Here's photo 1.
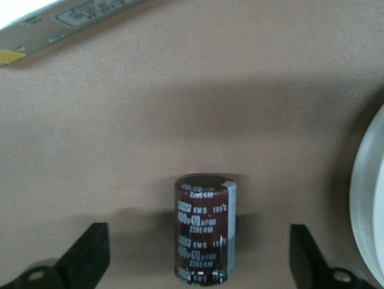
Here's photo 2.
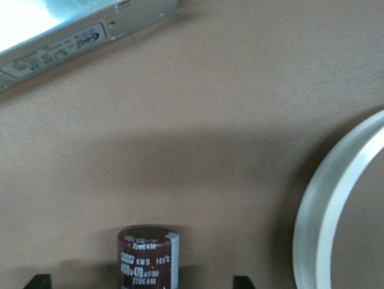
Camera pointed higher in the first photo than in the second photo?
no
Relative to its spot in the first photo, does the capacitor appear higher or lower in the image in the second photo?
lower
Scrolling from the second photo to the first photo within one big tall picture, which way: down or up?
down
